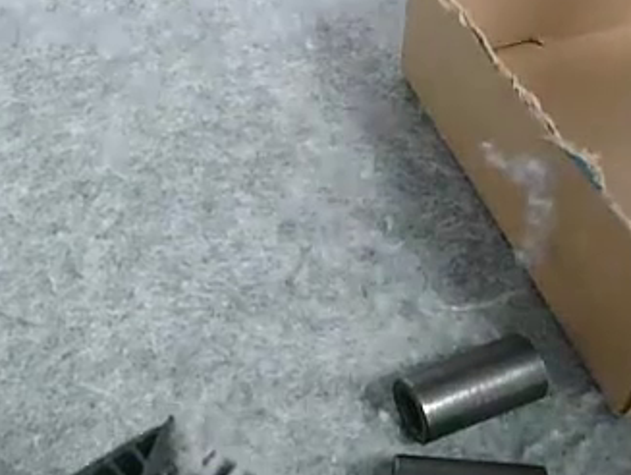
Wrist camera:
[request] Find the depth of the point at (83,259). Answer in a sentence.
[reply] It's roughly 0.255 m from the lens.
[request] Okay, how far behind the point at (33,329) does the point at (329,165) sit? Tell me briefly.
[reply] By about 0.047 m.
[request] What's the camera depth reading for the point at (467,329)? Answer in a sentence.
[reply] Its depth is about 0.240 m.
